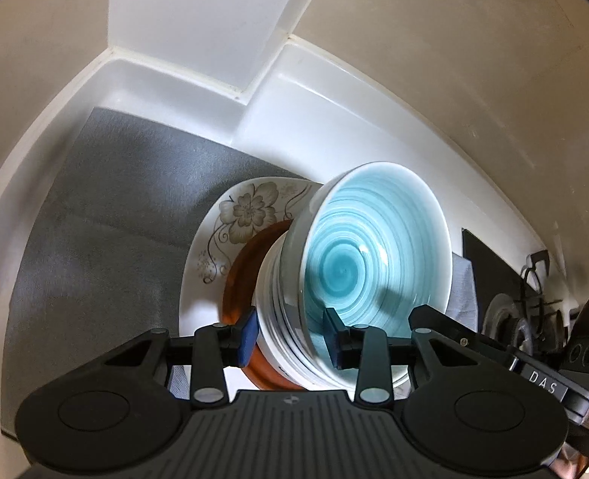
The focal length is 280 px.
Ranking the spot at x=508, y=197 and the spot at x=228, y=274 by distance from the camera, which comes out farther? I'd go with the spot at x=508, y=197.
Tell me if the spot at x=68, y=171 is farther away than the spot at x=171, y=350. yes
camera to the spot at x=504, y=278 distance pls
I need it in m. The depth is 0.412 m.
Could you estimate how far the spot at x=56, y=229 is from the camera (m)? Roughly 0.152 m from the viewpoint.
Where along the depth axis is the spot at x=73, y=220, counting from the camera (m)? Its depth is about 0.160 m.
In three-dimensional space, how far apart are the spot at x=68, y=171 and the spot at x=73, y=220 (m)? approx 0.042 m
